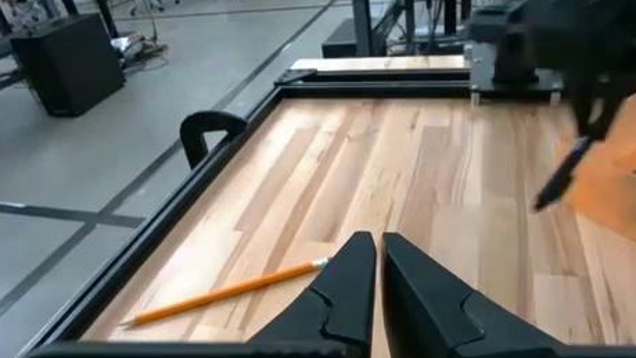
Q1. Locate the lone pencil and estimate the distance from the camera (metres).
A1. 229,290, 0.41m

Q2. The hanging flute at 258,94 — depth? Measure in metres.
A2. Not in view

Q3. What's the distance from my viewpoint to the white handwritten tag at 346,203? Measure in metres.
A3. Not visible

